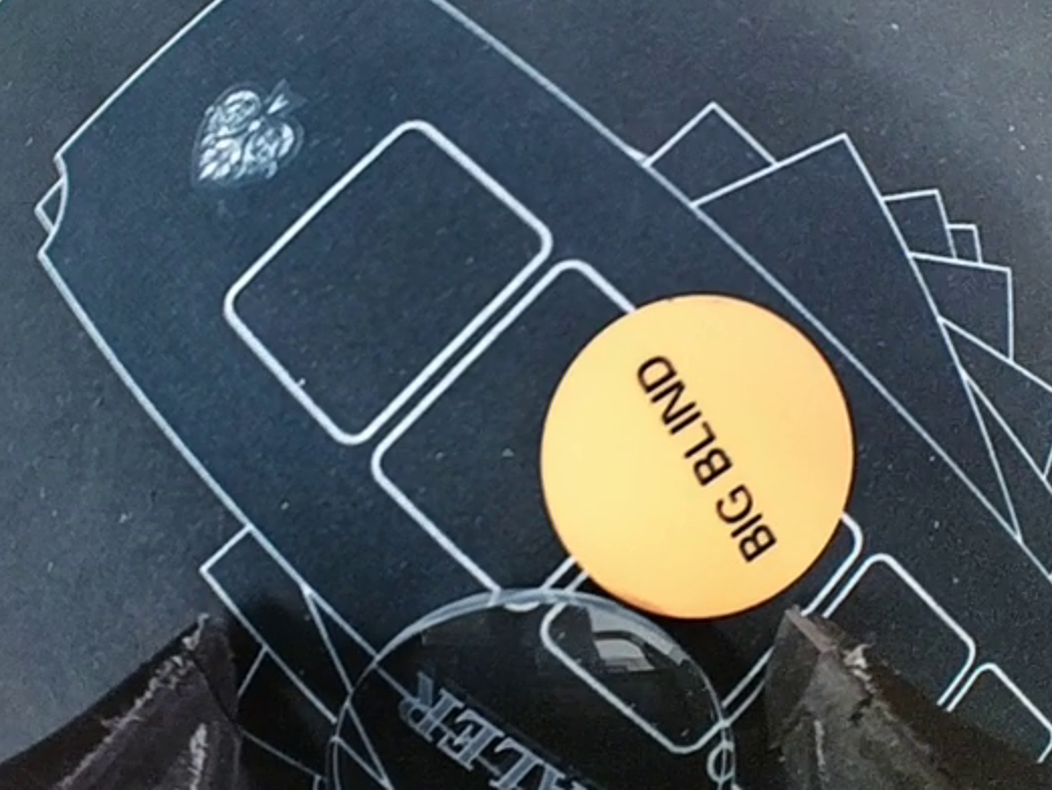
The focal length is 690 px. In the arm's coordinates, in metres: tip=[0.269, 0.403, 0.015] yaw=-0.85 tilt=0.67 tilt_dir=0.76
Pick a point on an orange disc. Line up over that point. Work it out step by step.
Orange disc: pixel (699, 435)
Spot straight below the gripper: (508, 665)
Offset right in the image: about 0.030 m
Offset up in the image: about 0.034 m
Image right, in the arm's axes = (cos(yaw), sin(yaw)) = (cos(-0.85), sin(-0.85)) = (0.660, -0.751)
Image up, in the arm's axes = (-sin(yaw), cos(yaw)) = (0.751, 0.660)
Move = offset right * image right + offset up * image up = 0.030 * (0.660, -0.751) + 0.034 * (0.751, 0.660) = (0.045, 0.000) m
Goal = tip + move = (0.269, 0.403) + (0.045, 0.000) = (0.314, 0.403) m
Distance to move = sqrt(0.045^2 + 0.000^2) = 0.045 m
Lined up already (within 0.02 m)? 0.045 >= 0.02, so no
